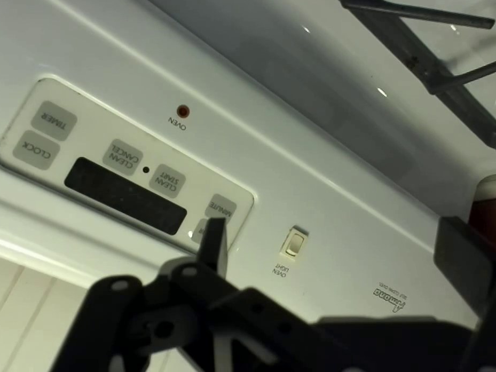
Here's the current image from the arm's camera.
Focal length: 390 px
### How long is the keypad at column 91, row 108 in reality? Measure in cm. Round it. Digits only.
14

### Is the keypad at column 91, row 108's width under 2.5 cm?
no

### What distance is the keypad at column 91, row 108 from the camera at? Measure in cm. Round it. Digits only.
22

